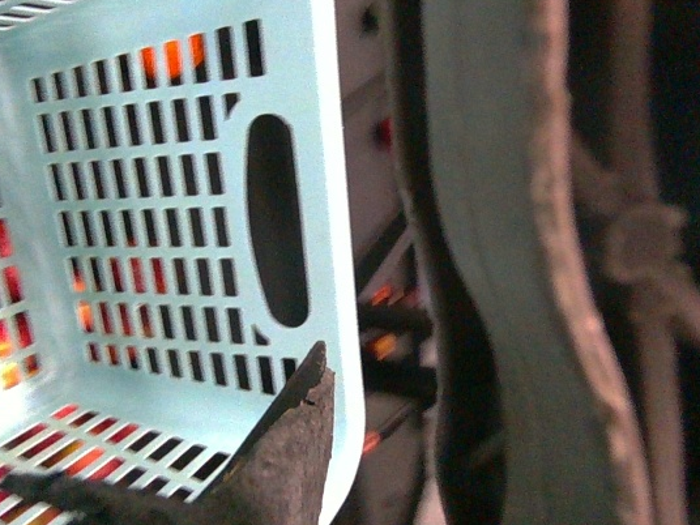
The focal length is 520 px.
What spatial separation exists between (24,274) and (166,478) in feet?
0.480

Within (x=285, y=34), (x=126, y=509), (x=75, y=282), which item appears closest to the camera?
(x=126, y=509)

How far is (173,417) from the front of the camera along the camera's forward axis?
0.315 meters

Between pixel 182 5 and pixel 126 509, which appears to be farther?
pixel 182 5

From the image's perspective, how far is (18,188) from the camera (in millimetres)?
299

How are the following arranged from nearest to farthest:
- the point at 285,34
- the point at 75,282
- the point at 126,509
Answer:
the point at 126,509, the point at 285,34, the point at 75,282

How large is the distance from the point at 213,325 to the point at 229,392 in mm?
40

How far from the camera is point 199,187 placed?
27.5 cm

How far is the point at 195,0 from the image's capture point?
0.245 meters

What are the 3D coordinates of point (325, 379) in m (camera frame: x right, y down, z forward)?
(-0.004, 0.021, 0.096)

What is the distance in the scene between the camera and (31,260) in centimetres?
30.7

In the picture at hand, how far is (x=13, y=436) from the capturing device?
29.2 cm

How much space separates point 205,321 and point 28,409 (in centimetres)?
12.4

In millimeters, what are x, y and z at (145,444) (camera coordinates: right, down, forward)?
(-122, 109, 310)

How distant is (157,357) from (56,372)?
67 mm

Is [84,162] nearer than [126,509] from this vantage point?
No

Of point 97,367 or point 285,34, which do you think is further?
point 97,367

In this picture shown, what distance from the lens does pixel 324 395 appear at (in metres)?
0.092

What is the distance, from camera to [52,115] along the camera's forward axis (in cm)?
29.4

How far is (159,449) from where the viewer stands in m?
0.301

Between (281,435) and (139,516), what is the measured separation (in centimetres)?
2.1

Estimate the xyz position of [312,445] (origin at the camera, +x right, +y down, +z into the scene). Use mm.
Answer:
(-6, 29, 83)

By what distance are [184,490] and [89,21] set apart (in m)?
0.246
